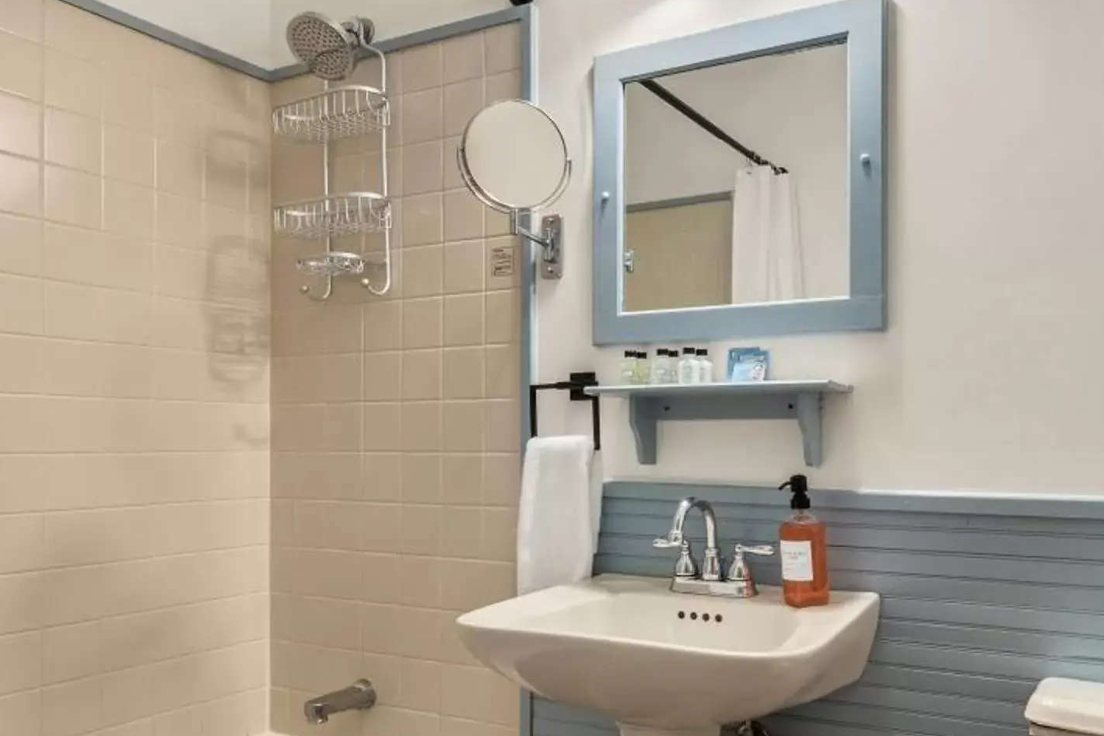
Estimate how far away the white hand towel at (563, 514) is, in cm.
184.6
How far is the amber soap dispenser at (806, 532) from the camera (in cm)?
162.8
